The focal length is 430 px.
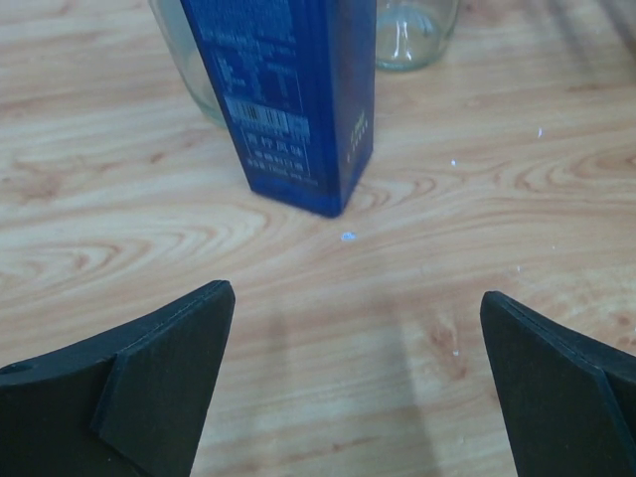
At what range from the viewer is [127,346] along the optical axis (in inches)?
3.64

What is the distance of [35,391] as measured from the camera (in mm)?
65

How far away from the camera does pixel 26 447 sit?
65 mm

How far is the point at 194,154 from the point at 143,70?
0.098 metres

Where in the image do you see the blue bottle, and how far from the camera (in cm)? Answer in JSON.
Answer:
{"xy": [288, 99], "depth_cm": 17.9}

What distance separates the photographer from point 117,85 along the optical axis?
1.057 feet

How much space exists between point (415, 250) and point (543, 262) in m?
0.069

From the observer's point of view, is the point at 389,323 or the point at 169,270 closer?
the point at 389,323

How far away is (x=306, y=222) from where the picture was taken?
0.814 feet

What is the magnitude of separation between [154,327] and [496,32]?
334mm

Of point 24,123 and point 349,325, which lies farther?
point 24,123

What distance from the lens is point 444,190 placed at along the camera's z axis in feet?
0.821

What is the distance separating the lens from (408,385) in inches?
7.74

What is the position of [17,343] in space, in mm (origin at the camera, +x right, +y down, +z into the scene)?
(-150, 53, 228)

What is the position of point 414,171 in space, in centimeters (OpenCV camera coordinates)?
(6.0, -4.1, 26.0)

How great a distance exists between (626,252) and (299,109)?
19.0 cm

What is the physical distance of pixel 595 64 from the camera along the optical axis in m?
0.295

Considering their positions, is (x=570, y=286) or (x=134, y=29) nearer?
(x=570, y=286)
